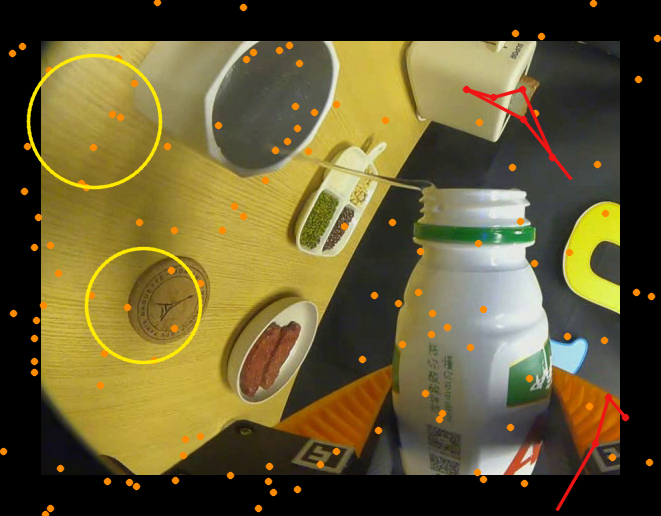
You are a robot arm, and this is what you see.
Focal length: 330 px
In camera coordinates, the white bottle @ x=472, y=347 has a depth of 0.08 m.
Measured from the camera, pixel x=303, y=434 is 0.10 m away.
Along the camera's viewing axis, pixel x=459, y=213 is 0.09 m out.
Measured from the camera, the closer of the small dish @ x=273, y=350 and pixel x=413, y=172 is the small dish @ x=273, y=350.
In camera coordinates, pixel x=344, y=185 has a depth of 0.46 m.
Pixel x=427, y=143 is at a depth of 0.68 m.
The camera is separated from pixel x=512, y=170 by 0.60 m.
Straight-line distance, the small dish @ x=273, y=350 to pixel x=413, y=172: 0.51 m.
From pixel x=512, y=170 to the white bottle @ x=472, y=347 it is 0.67 m.
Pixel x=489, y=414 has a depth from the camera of 0.08 m.
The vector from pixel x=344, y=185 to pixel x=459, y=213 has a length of 0.39 m.
